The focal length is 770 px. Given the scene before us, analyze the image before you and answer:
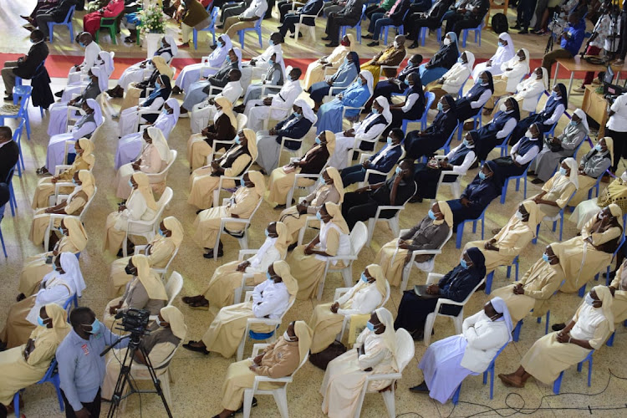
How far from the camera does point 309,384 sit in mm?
6535

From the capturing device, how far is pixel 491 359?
20.8 ft

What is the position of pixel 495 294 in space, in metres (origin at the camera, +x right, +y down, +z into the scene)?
(1.70, 0.80, 7.21)

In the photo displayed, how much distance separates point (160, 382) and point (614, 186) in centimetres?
544

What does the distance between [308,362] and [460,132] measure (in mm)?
5373

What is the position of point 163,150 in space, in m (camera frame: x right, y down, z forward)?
(-1.68, -0.65, 8.62)

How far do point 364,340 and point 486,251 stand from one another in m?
2.01

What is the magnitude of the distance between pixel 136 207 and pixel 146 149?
124cm

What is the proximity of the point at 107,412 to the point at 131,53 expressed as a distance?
8.71 metres

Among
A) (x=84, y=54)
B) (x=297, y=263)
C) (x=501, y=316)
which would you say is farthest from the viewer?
(x=84, y=54)

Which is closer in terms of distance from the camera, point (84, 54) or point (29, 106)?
point (29, 106)

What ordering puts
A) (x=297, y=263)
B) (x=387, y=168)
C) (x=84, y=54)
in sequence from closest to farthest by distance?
(x=297, y=263) → (x=387, y=168) → (x=84, y=54)

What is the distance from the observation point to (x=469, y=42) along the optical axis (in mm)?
15016

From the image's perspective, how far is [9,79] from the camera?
36.0 ft

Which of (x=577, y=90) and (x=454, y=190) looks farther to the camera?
(x=577, y=90)

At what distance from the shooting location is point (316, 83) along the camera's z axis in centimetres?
1150

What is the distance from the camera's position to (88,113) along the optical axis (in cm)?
917

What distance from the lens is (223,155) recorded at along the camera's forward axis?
9.09 m

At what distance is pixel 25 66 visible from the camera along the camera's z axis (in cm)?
1062

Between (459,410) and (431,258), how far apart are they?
1.70 meters

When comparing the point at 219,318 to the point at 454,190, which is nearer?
the point at 219,318

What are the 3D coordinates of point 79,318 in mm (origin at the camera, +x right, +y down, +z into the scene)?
(-1709, 804, 5625)

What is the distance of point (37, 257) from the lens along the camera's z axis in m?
7.17
